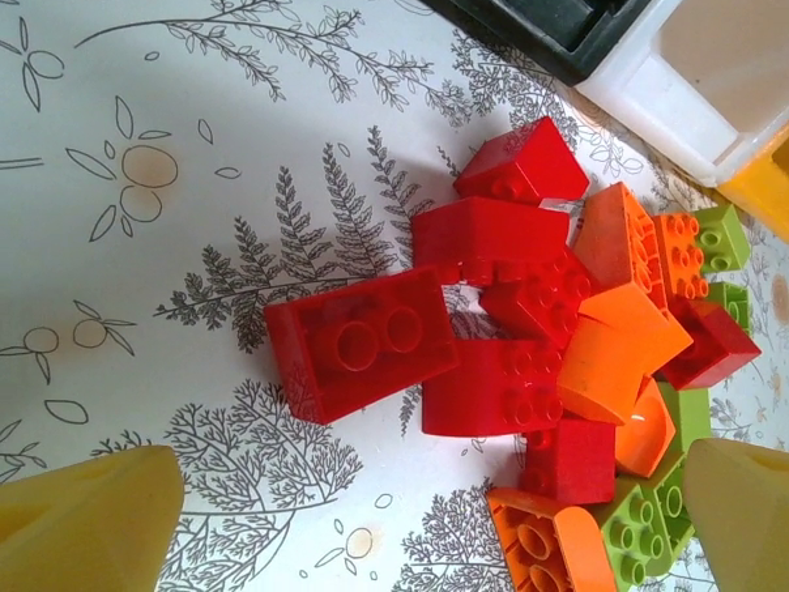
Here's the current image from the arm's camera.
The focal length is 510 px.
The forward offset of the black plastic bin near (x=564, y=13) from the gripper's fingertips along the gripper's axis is 5.3 in.
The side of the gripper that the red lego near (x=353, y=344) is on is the left.
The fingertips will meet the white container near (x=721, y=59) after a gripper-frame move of 6.2 in right, 2.4 in up and 8.9 in forward.
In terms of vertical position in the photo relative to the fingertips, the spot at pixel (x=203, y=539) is further down.
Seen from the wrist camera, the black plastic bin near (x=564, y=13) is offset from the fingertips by 1.9 in right.
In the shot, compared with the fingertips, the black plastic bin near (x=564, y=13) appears higher.
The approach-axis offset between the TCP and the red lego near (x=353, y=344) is 1.8 in.
